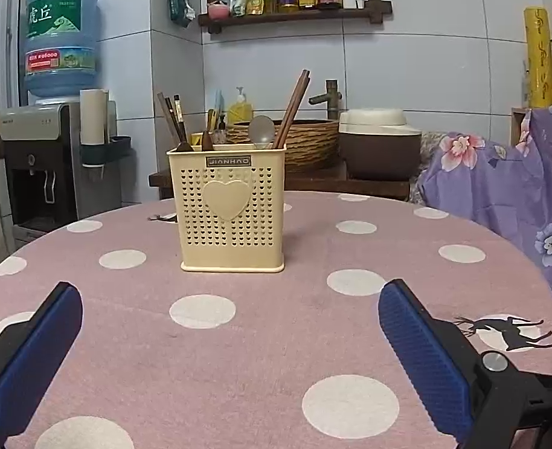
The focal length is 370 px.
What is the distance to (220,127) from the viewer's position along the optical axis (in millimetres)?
1414

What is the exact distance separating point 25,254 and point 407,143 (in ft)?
2.910

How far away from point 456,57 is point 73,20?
1376mm

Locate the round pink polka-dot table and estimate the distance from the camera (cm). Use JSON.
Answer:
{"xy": [260, 362], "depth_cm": 29.9}

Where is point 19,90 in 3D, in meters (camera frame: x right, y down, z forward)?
(-0.942, -0.473, 1.062)

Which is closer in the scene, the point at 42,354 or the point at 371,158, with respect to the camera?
the point at 42,354

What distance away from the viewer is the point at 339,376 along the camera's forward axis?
0.918 feet

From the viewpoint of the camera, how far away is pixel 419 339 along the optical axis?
9.3cm

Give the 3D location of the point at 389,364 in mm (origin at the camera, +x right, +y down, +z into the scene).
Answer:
(98, 119, 289)

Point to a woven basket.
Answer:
(290, 142)

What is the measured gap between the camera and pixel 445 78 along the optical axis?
124.2cm

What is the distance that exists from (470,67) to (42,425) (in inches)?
60.90

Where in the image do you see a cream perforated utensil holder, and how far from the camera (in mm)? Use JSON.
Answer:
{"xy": [233, 208], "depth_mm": 442}

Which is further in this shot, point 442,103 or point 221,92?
point 221,92

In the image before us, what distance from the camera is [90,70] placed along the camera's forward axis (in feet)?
3.386

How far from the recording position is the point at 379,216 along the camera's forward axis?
67.7 centimetres

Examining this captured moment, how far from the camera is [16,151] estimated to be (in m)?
0.978

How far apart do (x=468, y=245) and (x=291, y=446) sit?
429 mm

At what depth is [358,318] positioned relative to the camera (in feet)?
1.186

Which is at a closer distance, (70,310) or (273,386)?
(70,310)

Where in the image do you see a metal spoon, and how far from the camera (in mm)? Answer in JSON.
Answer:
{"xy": [261, 131], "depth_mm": 471}
